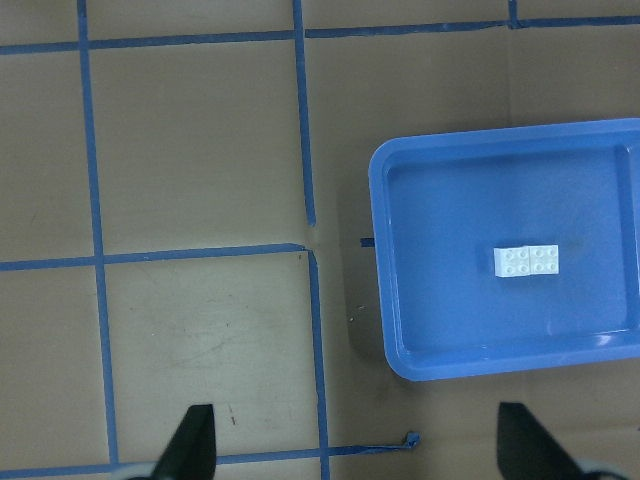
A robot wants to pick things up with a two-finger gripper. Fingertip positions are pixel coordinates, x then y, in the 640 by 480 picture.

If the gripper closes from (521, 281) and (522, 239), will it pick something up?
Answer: Yes

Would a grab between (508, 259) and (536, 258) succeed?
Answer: No

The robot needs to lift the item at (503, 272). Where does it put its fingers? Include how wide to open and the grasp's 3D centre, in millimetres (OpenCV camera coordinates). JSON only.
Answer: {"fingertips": [[521, 237], [524, 282]], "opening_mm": 51, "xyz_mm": [226, 24, 528]}

